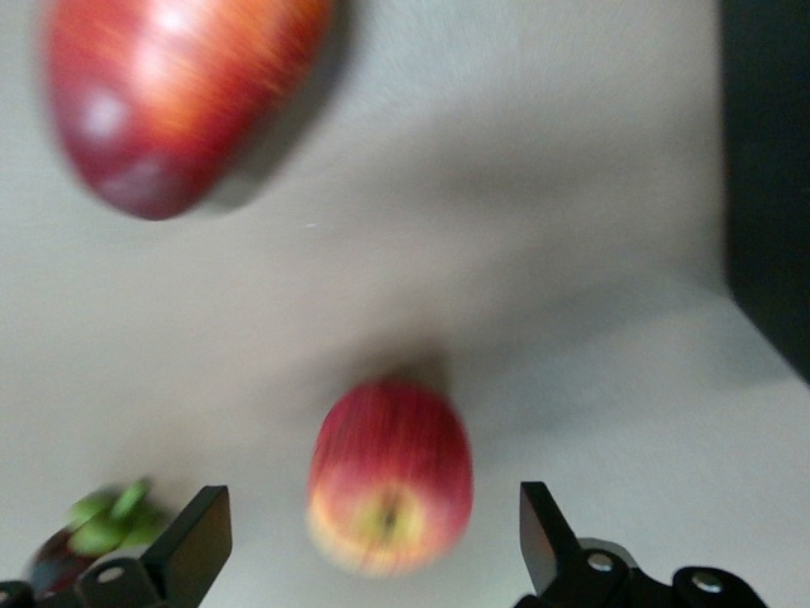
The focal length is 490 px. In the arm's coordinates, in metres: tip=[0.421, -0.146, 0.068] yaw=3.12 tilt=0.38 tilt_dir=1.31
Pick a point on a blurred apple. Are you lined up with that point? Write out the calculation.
Blurred apple: at (391, 478)
Where the gripper would land: (387, 446)
Error right in the picture ≈ 0.002 m
Error up in the picture ≈ -0.007 m
Picture right, in the arm's axes = (cos(yaw), sin(yaw)) = (cos(3.12), sin(3.12)) = (-1.000, 0.022)
Picture up, in the arm's axes = (-sin(yaw), cos(yaw)) = (-0.022, -1.000)
Move = error right * picture right + error up * picture up = 0.002 * (-1.000, 0.022) + (-0.007) * (-0.022, -1.000) = (-0.002, 0.007) m
Target = tip + move = (0.421, -0.146) + (-0.002, 0.007) = (0.419, -0.139) m
Length of the move = sqrt((-0.002)^2 + 0.007^2) = 0.007 m
Lined up (within 0.02 m)? 0.007 < 0.02, so yes
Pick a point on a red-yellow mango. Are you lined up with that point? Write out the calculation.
Red-yellow mango: at (177, 95)
Where the gripper would land: (387, 446)
Error right in the picture ≈ -0.052 m
Error up in the picture ≈ 0.123 m
Picture right, in the arm's axes = (cos(yaw), sin(yaw)) = (cos(3.12), sin(3.12)) = (-1.000, 0.022)
Picture up, in the arm's axes = (-sin(yaw), cos(yaw)) = (-0.022, -1.000)
Move = error right * picture right + error up * picture up = -0.052 * (-1.000, 0.022) + 0.123 * (-0.022, -1.000) = (0.049, -0.124) m
Target = tip + move = (0.421, -0.146) + (0.049, -0.124) = (0.470, -0.270) m
Length of the move = sqrt(0.049^2 + (-0.124)^2) = 0.133 m
Lined up (within 0.02 m)? 0.133 >= 0.02, so no
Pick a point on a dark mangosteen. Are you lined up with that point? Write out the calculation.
Dark mangosteen: at (89, 540)
Where the gripper would land: (387, 446)
Error right in the picture ≈ -0.159 m
Error up in the picture ≈ -0.085 m
Picture right, in the arm's axes = (cos(yaw), sin(yaw)) = (cos(3.12), sin(3.12)) = (-1.000, 0.022)
Picture up, in the arm's axes = (-sin(yaw), cos(yaw)) = (-0.022, -1.000)
Move = error right * picture right + error up * picture up = -0.159 * (-1.000, 0.022) + (-0.085) * (-0.022, -1.000) = (0.161, 0.082) m
Target = tip + move = (0.421, -0.146) + (0.161, 0.082) = (0.582, -0.064) m
Length of the move = sqrt(0.161^2 + 0.082^2) = 0.181 m
Lined up (within 0.02 m)? 0.181 >= 0.02, so no
